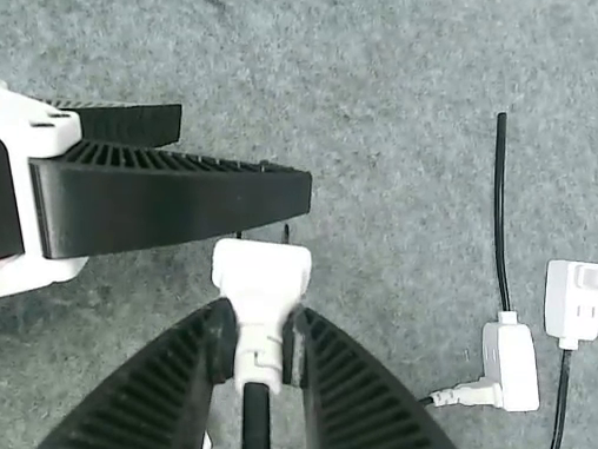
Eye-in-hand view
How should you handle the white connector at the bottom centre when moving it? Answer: Grip its body, don't yank the cord
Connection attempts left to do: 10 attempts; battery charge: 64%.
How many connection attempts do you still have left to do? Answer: I have 10 attempts left to do.
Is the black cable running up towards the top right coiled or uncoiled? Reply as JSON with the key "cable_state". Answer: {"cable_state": "uncoiled"}
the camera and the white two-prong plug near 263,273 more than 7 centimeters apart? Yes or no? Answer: Yes
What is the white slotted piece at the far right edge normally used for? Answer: Connecting a plug to electrical power
